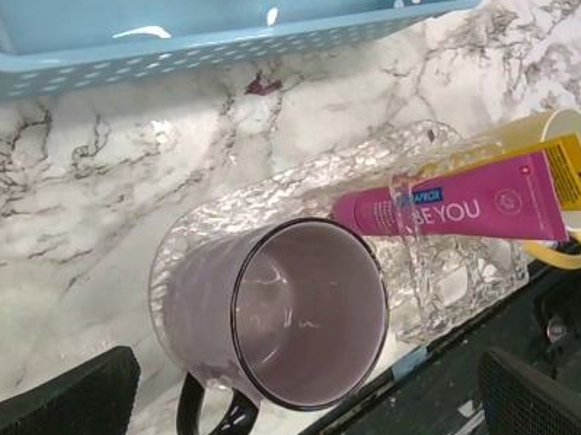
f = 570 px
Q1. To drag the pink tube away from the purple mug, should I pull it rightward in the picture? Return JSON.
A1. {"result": "yes"}

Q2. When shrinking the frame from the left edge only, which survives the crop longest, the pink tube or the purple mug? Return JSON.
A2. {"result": "the pink tube"}

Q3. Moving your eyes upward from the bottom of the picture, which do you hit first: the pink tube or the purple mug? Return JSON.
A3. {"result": "the purple mug"}

